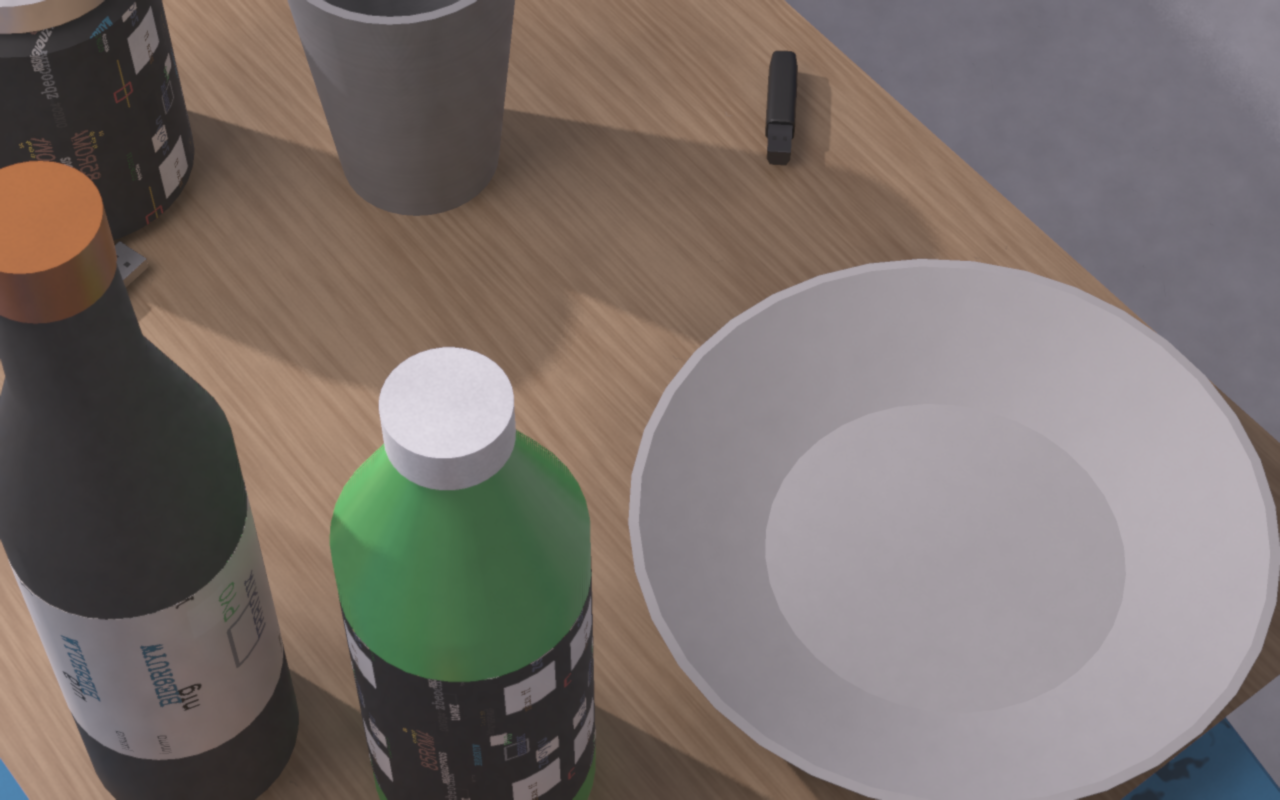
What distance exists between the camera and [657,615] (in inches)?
26.83

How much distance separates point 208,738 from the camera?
0.635 meters

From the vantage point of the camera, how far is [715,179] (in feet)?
2.643

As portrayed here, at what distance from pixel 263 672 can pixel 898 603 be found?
0.190 m

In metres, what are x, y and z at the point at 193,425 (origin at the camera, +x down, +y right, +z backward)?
(0.006, -0.104, -0.559)

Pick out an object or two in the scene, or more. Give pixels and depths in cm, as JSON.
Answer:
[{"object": "plug", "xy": [781, 106], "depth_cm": 81.0}, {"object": "bottle", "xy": [129, 519], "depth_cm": 55.2}]

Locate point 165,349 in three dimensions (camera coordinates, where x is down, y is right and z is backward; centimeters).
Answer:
(-1.6, -15.1, -76.4)

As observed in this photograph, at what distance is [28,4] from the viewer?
69.4 cm

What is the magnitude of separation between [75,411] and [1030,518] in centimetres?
31.3

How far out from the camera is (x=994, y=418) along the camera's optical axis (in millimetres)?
746

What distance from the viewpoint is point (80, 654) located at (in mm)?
596

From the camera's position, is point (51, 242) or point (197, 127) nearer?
point (51, 242)

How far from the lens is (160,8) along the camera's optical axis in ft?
2.442

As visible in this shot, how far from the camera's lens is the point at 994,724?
0.683 meters

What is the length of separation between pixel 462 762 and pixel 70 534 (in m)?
0.121

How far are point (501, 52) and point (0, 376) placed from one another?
0.188 metres

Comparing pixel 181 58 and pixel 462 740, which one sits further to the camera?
pixel 181 58

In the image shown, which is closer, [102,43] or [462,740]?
[462,740]
